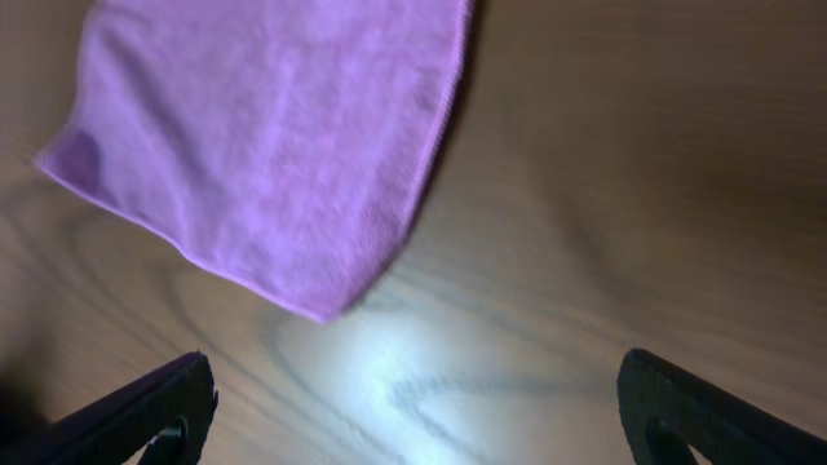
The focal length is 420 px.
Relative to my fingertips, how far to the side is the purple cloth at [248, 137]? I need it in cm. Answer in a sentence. My estimate is 10.2 cm left.
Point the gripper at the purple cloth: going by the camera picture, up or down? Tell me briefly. In the picture, up.
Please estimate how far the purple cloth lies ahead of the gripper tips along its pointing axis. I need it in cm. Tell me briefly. 19.0 cm in the pointing direction.
